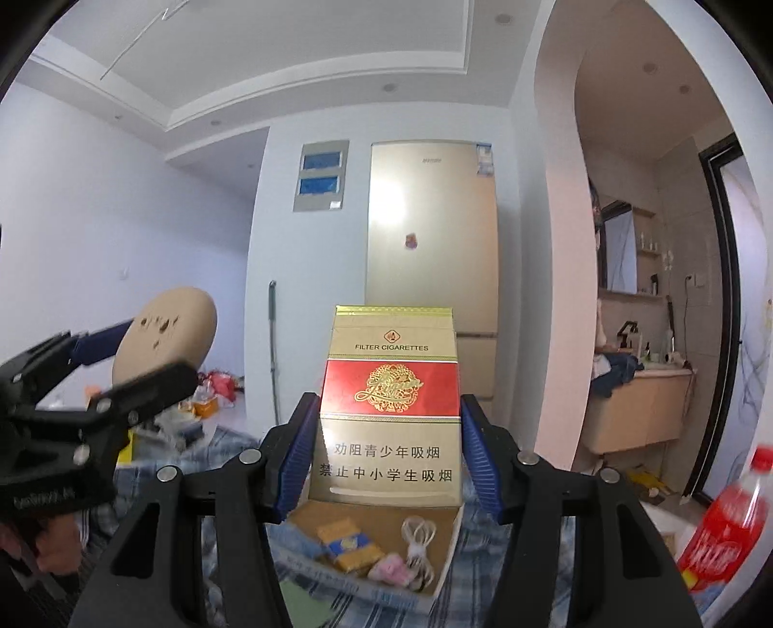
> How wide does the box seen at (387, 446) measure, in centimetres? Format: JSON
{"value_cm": 5.3}
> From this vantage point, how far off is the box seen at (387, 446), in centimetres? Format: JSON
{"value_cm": 10.1}
